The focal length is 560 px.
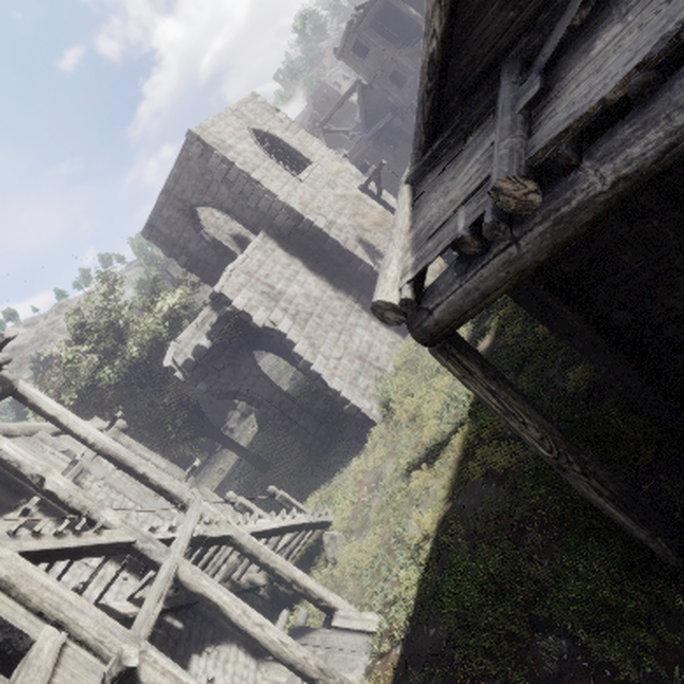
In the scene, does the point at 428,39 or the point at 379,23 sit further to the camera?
the point at 379,23

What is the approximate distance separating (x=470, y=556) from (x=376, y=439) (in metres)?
7.20

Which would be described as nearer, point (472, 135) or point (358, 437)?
point (472, 135)

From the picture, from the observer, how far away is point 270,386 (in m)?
21.4

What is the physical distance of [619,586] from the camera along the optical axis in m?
7.32

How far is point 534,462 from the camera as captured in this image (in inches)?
415

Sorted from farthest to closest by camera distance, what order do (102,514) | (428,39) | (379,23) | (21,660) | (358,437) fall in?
(379,23) > (358,437) > (102,514) > (21,660) > (428,39)

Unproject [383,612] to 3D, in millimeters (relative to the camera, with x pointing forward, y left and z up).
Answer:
(12579, -741, -5501)

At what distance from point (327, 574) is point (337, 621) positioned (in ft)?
9.75

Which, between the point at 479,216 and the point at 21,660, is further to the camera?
the point at 21,660

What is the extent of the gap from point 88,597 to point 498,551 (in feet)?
26.2

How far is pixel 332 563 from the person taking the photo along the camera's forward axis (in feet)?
52.9

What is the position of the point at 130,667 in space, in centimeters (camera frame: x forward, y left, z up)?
(781, 288, -430)

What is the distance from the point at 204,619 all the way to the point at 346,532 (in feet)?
15.8

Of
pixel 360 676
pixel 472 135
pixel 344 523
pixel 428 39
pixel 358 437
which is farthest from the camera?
pixel 358 437

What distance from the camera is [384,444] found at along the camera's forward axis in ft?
59.6

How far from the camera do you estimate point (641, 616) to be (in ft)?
24.9

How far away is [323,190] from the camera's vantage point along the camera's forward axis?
2291cm

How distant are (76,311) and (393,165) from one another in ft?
73.8

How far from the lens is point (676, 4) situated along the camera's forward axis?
4.11 m

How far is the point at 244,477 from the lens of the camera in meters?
27.7

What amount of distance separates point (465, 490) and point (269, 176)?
13880mm

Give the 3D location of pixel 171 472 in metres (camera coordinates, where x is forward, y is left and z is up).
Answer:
(17.68, 5.45, -4.01)
